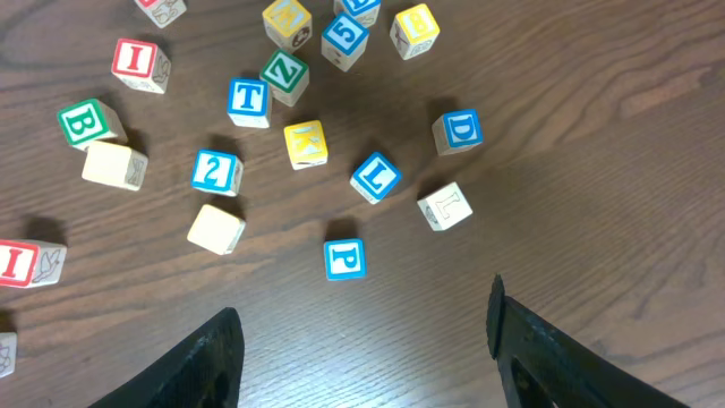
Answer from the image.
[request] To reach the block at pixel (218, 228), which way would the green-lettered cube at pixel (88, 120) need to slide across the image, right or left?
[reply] right
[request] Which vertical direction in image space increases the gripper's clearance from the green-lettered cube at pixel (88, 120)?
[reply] down
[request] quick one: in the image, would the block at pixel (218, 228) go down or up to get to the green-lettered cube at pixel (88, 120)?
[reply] up
